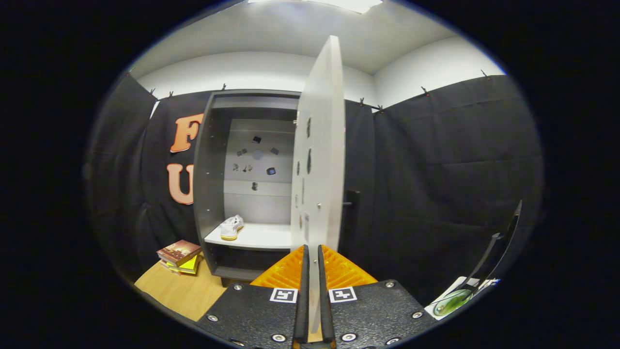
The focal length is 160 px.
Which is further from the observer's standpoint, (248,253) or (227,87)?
(227,87)

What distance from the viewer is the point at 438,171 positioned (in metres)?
0.78

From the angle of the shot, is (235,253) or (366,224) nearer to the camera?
(235,253)

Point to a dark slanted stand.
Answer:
[499,252]

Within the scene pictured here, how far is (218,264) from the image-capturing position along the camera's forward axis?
521 mm

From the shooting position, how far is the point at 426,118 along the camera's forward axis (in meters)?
0.83

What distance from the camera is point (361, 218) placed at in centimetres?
118.0

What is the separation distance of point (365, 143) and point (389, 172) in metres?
0.32

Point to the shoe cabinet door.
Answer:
(320,145)

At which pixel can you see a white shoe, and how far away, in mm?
(231,226), 509 mm

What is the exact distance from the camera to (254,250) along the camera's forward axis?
27.80 inches

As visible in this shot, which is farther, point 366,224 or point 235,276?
point 366,224

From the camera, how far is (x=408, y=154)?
0.99 meters

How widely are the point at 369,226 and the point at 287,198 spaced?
2.634 feet

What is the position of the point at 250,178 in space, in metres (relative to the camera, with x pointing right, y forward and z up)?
(-0.310, 0.728, 0.013)

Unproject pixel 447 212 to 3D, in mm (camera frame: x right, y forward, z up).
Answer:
(811, 699, -222)

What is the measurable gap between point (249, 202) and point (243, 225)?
13.2 cm

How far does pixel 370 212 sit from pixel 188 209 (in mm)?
1337

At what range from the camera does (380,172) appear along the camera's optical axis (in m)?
1.21

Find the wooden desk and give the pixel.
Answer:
(184,291)

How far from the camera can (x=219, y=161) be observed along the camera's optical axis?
0.62 meters

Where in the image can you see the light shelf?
(261, 238)
